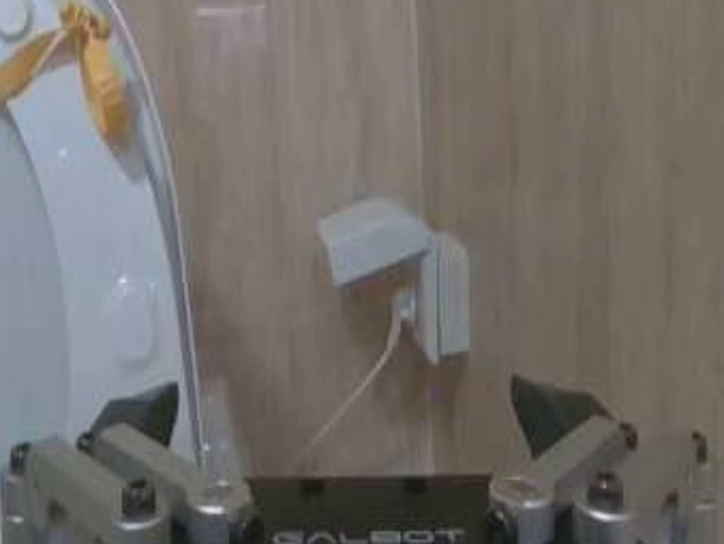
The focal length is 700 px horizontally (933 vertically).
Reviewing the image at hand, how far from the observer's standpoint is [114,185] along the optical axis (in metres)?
0.480

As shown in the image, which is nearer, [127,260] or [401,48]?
[127,260]

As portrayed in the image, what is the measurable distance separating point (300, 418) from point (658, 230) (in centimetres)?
47.3

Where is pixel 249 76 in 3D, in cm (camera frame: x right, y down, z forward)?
(-12.6, -16.6, 75.2)

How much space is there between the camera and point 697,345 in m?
0.396

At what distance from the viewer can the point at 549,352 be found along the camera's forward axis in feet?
1.916

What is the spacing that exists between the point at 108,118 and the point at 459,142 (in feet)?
1.307

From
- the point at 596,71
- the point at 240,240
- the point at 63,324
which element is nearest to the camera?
the point at 596,71

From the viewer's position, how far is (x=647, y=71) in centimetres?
40.8

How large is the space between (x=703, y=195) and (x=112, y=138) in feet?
1.222

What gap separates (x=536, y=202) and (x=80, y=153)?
35.9cm

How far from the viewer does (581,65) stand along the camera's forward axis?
18.95 inches

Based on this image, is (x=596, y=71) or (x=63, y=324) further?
(x=63, y=324)

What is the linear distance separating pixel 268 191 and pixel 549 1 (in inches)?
14.35

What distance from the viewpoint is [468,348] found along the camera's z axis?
75.9 cm

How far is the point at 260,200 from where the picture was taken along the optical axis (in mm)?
768

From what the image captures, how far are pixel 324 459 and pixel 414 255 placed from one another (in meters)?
0.210

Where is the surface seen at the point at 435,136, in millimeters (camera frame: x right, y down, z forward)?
(84, -120, 787)

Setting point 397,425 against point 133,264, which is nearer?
point 133,264

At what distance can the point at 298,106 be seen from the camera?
76.5cm

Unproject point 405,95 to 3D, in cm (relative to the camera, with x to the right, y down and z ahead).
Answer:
(5.0, -15.5, 78.4)

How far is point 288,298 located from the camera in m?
0.783

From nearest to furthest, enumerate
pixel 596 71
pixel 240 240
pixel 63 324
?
1. pixel 596 71
2. pixel 63 324
3. pixel 240 240
